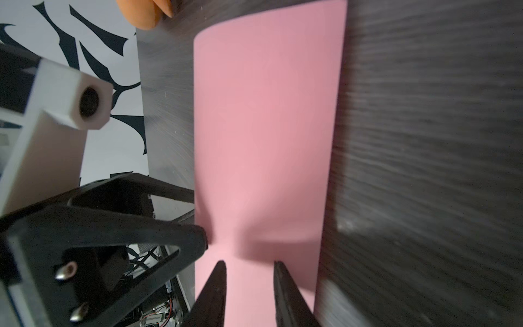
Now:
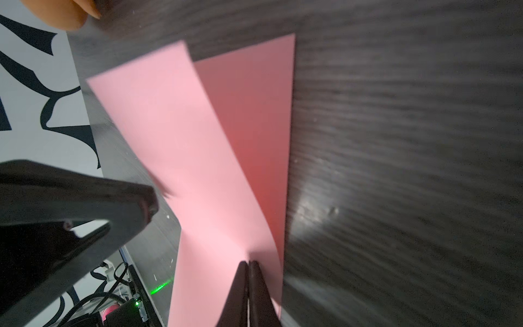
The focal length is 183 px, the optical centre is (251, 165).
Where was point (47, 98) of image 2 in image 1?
[114, 90]
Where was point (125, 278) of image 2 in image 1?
[155, 252]
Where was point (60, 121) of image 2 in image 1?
[121, 110]
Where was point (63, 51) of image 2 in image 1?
[131, 53]
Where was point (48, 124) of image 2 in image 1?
[112, 112]
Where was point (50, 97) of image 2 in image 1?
[116, 90]
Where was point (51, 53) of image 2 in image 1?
[122, 54]
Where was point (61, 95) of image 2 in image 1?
[124, 89]
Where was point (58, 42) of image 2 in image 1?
[128, 46]
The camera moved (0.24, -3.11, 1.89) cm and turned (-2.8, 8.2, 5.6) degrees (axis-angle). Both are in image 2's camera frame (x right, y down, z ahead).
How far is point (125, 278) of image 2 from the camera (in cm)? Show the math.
Match in image 1: (155, 252)
Lens distortion: small, but non-square pixels can throw off triangulation
Depth by eye: about 43.7 cm
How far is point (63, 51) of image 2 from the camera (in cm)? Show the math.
Match in image 1: (131, 53)
Lens distortion: small, but non-square pixels can throw off triangulation
Depth by eye: about 41.1 cm
